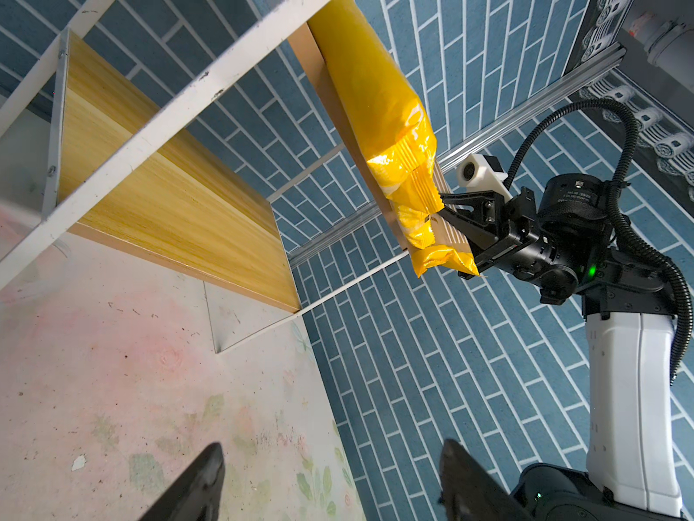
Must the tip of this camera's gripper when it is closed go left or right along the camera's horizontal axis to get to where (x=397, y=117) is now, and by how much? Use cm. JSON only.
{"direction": "right", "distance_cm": 2.9}

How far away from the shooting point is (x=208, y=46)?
1.388 feet

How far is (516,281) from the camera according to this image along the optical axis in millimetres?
695

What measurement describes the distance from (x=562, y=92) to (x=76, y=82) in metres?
0.937

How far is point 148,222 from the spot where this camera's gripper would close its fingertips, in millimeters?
228

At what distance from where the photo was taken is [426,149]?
0.550 ft

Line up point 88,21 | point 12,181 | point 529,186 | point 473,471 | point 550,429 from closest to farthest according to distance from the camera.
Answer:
1. point 473,471
2. point 88,21
3. point 12,181
4. point 550,429
5. point 529,186

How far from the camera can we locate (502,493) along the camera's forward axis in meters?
0.068

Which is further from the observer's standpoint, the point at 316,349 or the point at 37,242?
the point at 316,349

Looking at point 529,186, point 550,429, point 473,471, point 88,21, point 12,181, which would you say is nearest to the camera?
point 473,471

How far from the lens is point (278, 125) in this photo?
1.838ft

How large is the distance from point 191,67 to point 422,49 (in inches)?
15.46

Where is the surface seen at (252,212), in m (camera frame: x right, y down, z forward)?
(-0.140, -0.064, 0.426)

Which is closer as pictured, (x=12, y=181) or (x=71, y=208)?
(x=71, y=208)

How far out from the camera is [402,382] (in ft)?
2.377

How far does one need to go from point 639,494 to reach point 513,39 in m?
0.698

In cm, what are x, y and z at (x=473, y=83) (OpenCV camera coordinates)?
(26.7, -34.9, 67.2)

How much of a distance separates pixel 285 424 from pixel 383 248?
0.501 m

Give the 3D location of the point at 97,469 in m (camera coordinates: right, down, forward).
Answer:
(-0.234, 0.182, 0.245)

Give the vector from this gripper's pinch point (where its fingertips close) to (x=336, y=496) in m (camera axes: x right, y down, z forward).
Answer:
(-0.016, 0.383, 0.463)

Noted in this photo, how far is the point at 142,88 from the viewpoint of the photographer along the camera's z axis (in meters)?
0.429

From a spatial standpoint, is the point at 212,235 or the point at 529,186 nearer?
the point at 212,235

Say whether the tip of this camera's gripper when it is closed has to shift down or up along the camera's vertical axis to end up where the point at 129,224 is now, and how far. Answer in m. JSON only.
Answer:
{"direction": "up", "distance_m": 0.084}

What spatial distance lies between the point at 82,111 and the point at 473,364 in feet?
2.465

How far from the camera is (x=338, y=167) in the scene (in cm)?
71.1

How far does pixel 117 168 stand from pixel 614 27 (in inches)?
38.50

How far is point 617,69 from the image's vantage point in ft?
2.459
